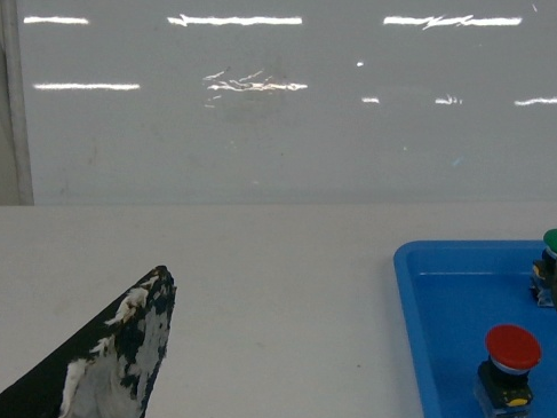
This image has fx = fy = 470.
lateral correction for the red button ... right
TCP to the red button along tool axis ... 14.7 centimetres
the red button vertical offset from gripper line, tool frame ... down 20.1 centimetres
